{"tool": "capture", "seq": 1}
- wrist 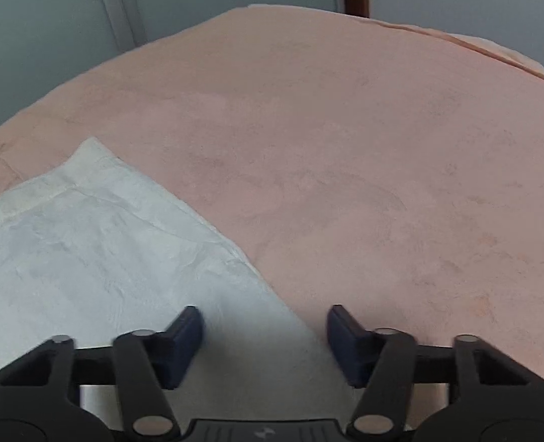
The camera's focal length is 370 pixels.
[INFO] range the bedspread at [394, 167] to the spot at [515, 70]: 0.236 m
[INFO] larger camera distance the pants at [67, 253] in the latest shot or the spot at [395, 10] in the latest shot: the spot at [395, 10] in the latest shot
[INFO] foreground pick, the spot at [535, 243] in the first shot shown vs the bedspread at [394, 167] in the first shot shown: the spot at [535, 243] in the first shot shown
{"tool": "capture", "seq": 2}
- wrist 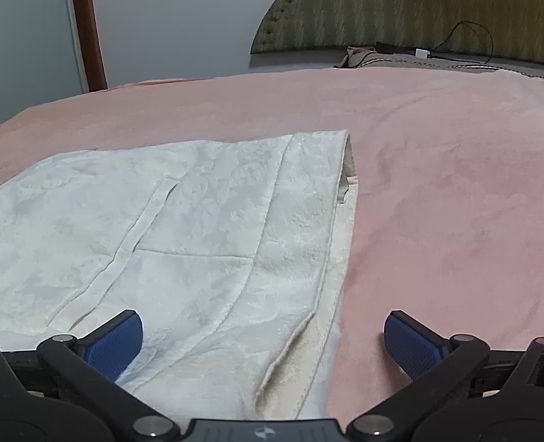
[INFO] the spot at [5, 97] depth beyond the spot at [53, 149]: 0.625 m
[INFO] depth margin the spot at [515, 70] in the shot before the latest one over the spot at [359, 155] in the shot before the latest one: 0.074 m
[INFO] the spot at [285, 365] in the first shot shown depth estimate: 0.146 m
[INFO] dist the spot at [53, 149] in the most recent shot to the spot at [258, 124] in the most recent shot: 0.282 m
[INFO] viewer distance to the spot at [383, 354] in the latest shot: 0.137 m
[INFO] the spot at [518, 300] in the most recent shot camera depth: 0.150 m
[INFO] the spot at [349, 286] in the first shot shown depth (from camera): 0.171 m
